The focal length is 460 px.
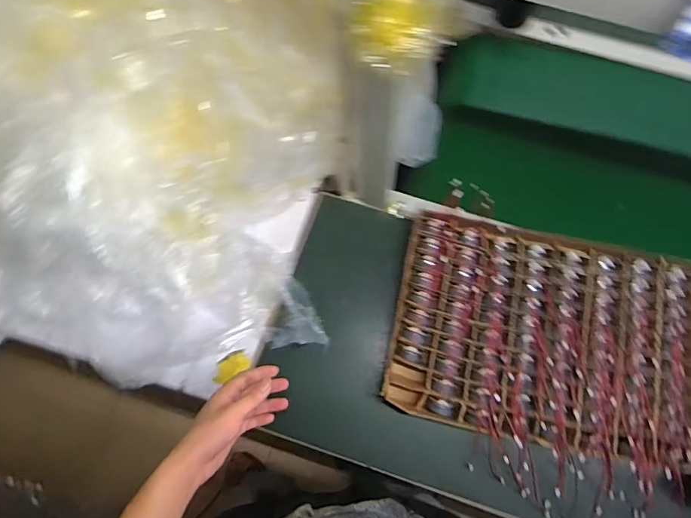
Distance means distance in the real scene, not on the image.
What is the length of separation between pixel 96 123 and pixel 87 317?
293 mm

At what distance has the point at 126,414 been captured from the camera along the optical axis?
5.228ft

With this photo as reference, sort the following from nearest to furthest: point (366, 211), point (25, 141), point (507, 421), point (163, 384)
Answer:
point (25, 141) → point (507, 421) → point (163, 384) → point (366, 211)

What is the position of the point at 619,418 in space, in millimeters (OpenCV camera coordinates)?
(393, 229, 648)

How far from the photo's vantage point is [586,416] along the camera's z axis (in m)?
0.654

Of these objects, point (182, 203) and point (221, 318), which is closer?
point (182, 203)

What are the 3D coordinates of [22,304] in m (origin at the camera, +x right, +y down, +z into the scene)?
(-0.508, 0.072, 0.754)

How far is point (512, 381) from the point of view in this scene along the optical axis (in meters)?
0.673

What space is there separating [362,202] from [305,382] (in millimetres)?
389

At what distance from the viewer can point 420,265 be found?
28.64 inches

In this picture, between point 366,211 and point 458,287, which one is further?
point 366,211

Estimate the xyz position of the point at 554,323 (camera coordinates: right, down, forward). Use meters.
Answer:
(0.321, 0.099, 0.690)

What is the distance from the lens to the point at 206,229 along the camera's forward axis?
0.680 meters

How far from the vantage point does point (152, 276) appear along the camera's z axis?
67.3 cm

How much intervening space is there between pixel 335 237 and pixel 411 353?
285mm

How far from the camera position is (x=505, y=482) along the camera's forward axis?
0.684 metres

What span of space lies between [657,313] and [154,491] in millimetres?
712

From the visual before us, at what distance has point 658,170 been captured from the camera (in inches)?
52.96

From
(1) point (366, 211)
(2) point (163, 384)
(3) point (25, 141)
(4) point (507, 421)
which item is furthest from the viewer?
(1) point (366, 211)

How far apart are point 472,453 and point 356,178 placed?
18.22 inches

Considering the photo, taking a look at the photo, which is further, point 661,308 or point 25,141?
point 661,308

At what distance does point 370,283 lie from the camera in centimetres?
87.7

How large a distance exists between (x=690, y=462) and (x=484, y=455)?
282 mm
